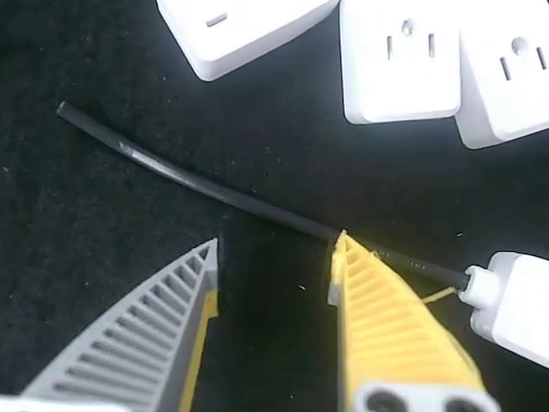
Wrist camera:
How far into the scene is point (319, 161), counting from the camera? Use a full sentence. The estimated depth of point (319, 161) from the camera is 146 mm.
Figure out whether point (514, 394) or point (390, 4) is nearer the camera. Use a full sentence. Of point (514, 394) and point (390, 4), the one nearer the lens is point (390, 4).
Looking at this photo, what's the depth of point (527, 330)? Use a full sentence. Relative to the camera, point (527, 330) sits at a depth of 133 mm.
